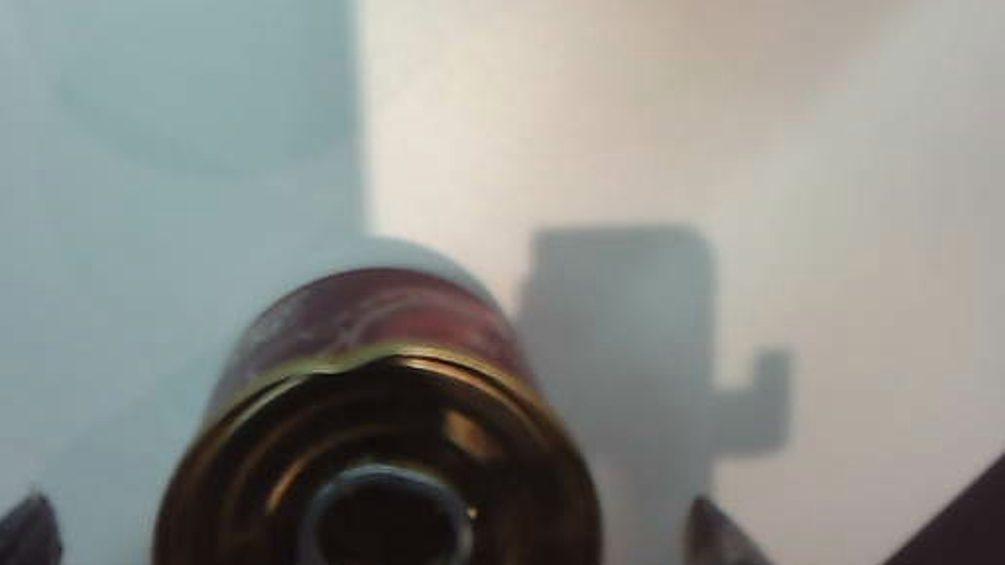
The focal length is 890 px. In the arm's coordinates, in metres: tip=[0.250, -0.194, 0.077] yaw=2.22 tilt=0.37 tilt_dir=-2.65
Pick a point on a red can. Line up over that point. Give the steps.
Red can: at (378, 483)
Where the gripper would land: (371, 475)
Error right in the picture: about 0.001 m
Error up in the picture: about -0.001 m
Picture right, in the arm's axes = (cos(yaw), sin(yaw)) = (cos(2.22), sin(2.22)) = (-0.605, 0.797)
Picture up, in the arm's axes = (-sin(yaw), cos(yaw)) = (-0.797, -0.605)
Move = error right * picture right + error up * picture up = 0.001 * (-0.605, 0.797) + (-0.001) * (-0.797, -0.605) = (0.000, 0.001) m
Goal = tip + move = (0.250, -0.194) + (0.000, 0.001) = (0.250, -0.193) m
Length of the move = sqrt(0.000^2 + 0.001^2) = 0.001 m
Lined up before moving (within 0.02 m)? 0.001 < 0.02, so yes
